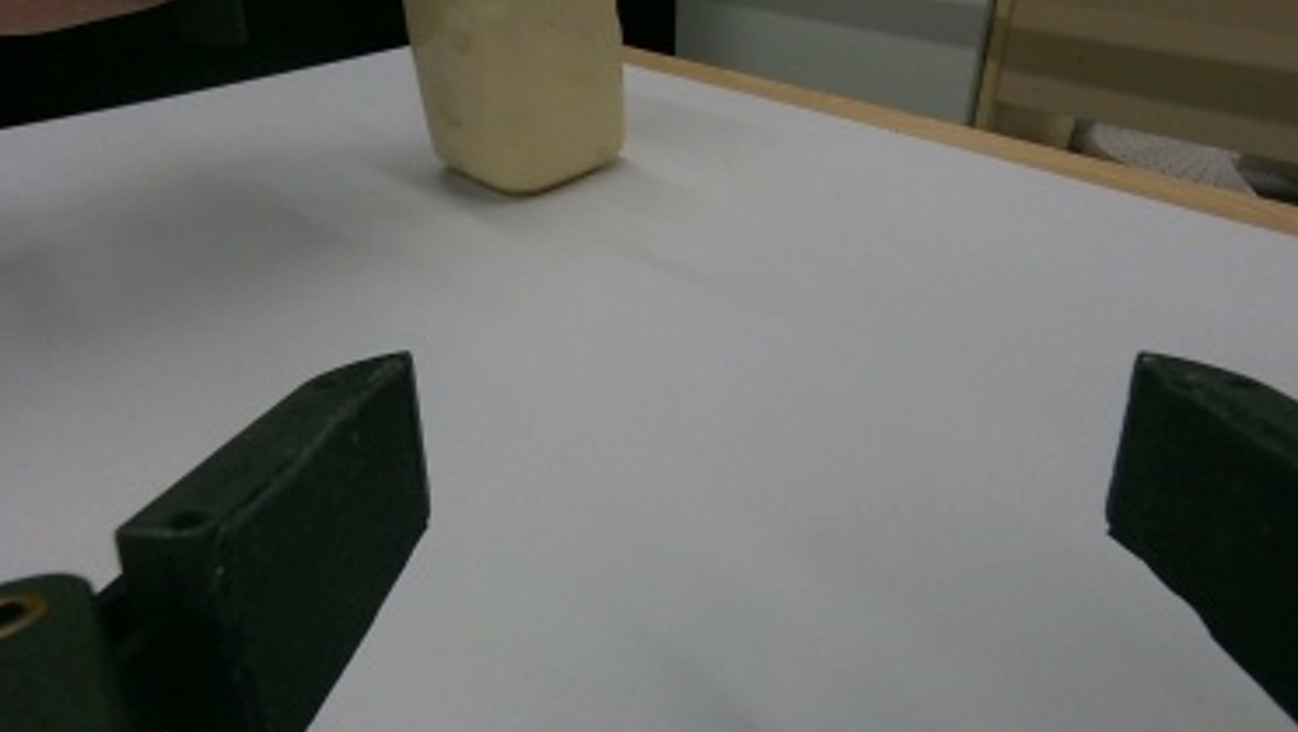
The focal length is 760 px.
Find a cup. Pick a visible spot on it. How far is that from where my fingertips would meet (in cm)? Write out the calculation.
Where the fingertips would meet: pixel (758, 394), depth ≈ 11.2 cm
Cup: pixel (512, 1), depth ≈ 32.0 cm
Ahead = object depth - fingertip depth = 32.0 - 11.2 = 20.8 cm
Right of the fingertips ≈ -8.7 cm
Down from the fingertips ≈ -15.0 cm
Straight-line distance = √(ahead² + right² + down²) = √(20.8² + (-8.7)² + (-15.0)²) = 27.1 cm
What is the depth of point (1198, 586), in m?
0.09
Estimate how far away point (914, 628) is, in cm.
17.6
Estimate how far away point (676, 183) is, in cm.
38.8
